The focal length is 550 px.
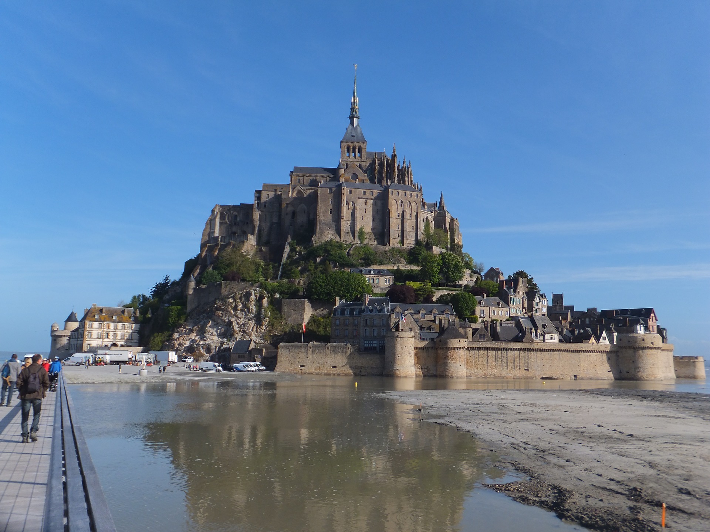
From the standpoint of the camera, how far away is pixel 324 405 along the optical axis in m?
26.9

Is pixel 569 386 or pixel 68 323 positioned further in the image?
pixel 68 323

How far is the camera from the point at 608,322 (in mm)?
71000

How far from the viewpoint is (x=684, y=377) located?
215ft

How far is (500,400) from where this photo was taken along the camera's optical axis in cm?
3089

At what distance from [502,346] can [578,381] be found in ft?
26.0

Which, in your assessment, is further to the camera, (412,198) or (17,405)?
(412,198)

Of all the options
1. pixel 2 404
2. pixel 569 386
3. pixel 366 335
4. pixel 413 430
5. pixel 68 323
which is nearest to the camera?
pixel 2 404

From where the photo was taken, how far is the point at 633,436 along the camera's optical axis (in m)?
19.7

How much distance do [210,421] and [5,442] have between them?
34.4ft

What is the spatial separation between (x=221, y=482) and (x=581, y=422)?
1621 cm

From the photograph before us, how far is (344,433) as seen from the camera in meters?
19.2

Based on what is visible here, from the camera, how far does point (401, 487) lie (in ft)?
41.3

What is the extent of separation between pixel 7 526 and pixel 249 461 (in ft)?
28.8

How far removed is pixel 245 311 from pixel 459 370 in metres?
22.8

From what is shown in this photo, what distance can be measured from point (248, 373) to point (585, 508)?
40533 millimetres

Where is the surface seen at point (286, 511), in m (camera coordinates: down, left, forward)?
(4.80, 1.34, 10.77)

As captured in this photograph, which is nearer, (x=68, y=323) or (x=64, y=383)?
(x=64, y=383)

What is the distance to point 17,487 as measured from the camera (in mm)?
7691

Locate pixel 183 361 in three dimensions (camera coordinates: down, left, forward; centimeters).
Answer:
(977, 1747, 5631)

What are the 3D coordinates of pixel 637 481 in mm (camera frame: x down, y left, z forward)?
(5209, -6837, 13328)

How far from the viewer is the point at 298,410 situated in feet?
81.4

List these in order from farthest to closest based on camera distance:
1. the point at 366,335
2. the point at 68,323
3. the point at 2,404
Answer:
the point at 68,323
the point at 366,335
the point at 2,404
